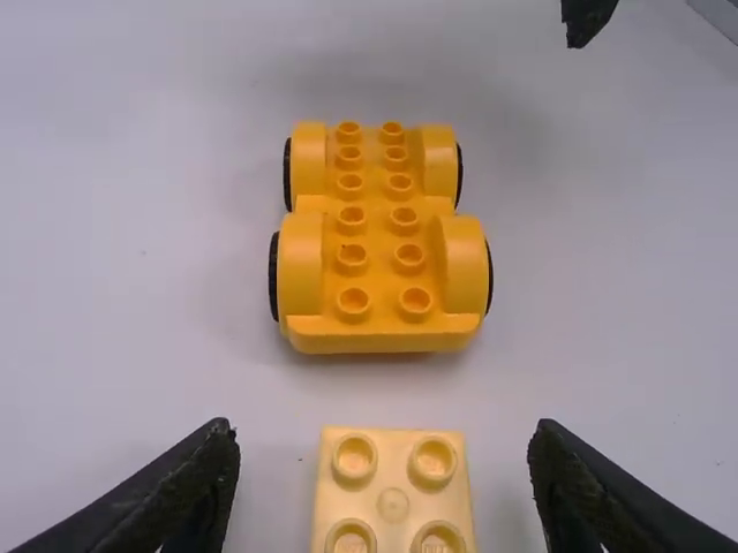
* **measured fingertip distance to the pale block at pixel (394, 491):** 1.0 cm
